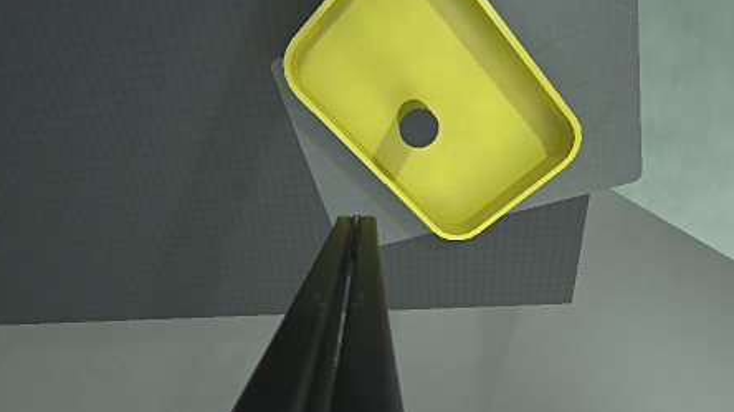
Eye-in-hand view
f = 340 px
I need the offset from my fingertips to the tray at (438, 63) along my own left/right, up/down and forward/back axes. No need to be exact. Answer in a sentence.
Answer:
Head 7 cm right, 5 cm up and 27 cm forward.
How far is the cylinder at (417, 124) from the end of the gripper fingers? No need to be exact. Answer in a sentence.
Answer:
I estimate 19 cm.
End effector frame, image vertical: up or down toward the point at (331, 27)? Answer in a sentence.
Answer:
Move the hand up.
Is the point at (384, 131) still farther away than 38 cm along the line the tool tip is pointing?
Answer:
Nope.
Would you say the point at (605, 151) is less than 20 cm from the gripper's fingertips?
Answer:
Nope.
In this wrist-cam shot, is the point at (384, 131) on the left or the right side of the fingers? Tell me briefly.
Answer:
Right, no doubt.
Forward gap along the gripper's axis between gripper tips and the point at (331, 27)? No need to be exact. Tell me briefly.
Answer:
Around 27 cm to go.
